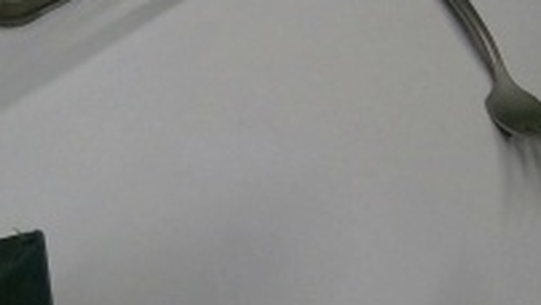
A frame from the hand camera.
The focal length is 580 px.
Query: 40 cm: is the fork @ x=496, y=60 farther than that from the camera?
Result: no
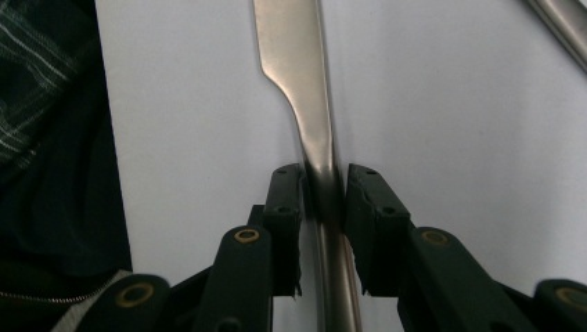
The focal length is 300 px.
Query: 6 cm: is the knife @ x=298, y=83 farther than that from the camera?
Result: yes
